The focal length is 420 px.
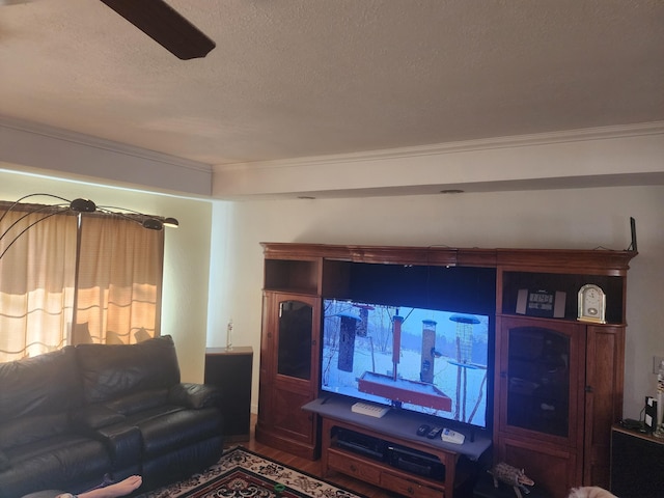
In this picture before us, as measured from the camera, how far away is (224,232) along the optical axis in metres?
4.89

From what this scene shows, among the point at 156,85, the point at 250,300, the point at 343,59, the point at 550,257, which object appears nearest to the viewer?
the point at 343,59

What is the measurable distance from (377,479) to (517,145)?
8.48 feet

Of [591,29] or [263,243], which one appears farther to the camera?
[263,243]

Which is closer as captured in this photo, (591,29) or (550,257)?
(591,29)

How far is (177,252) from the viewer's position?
4.57 m

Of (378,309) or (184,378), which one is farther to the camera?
(184,378)

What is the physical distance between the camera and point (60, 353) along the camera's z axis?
328 cm

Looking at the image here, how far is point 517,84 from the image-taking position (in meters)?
1.92

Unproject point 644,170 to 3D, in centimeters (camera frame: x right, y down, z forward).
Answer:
(179, -45, 242)

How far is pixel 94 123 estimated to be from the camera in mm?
2828

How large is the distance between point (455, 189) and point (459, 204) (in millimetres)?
312

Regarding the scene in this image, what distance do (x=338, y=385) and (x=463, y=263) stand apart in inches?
58.7

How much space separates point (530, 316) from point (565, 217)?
80 cm

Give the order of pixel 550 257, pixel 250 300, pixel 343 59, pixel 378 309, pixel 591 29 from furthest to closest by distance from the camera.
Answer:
pixel 250 300, pixel 378 309, pixel 550 257, pixel 343 59, pixel 591 29

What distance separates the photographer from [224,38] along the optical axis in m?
1.59

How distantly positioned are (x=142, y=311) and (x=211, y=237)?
118 centimetres

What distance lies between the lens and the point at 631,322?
111 inches

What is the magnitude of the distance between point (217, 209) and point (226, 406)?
2218 mm

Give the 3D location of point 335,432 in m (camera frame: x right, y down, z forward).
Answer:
(0.03, 1.52, 3.51)

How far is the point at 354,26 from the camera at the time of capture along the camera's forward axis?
58.1 inches

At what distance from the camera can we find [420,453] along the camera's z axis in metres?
3.04

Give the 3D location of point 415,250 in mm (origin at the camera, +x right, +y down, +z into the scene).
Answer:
(638, 12, 3225)
